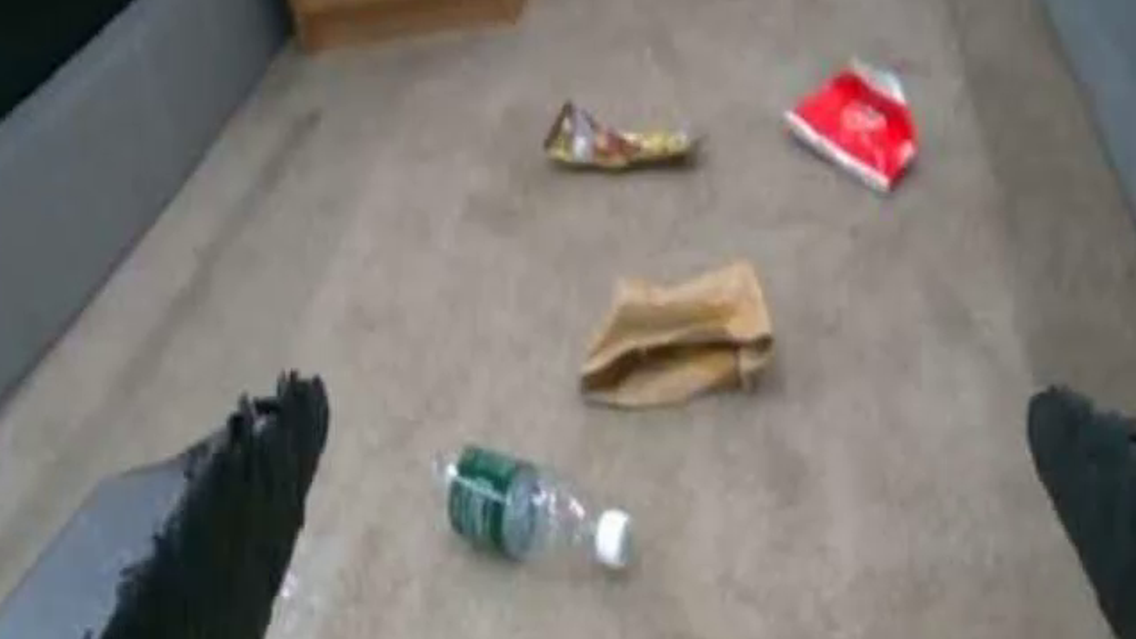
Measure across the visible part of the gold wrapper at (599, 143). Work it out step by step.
Physical span ≈ 17.9 cm
Endpoints: (549, 130), (682, 165)
Apparent span = √((682 - 549)² + (165 - 130)²) = 138 px
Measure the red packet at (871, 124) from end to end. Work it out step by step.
Physical span ≈ 14.6 cm
Endpoints: (816, 87), (916, 154)
Apparent span = √((916 - 816)² + (154 - 87)²) = 120 px
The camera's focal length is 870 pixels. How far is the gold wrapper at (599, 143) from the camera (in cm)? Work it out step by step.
Depth = focal length · physical span / apparent span = 870 · 17.9 / 138 = 112.8 cm
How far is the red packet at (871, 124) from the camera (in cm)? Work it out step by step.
Depth = focal length · physical span / apparent span = 870 · 14.6 / 120 = 105.8 cm
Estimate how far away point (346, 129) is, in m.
1.327
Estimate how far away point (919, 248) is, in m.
0.883
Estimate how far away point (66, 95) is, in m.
1.108
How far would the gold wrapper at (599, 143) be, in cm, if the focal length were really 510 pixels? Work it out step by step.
Depth = focal length · physical span / apparent span = 510 · 17.9 / 138 = 66.2 cm
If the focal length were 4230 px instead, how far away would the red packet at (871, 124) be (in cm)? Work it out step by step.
Depth = focal length · physical span / apparent span = 4230 · 14.6 / 120 = 514.6 cm
